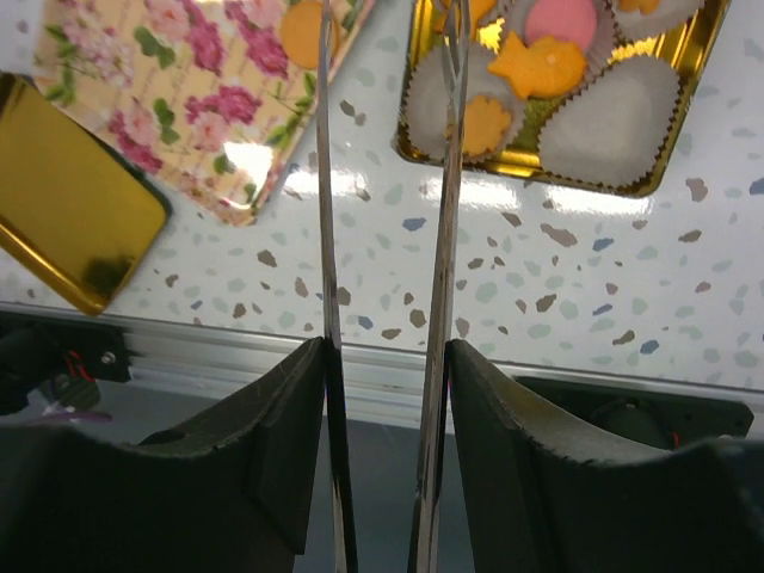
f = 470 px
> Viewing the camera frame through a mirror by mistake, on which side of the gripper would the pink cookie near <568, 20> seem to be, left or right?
left
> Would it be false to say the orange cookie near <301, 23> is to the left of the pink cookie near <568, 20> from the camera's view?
no
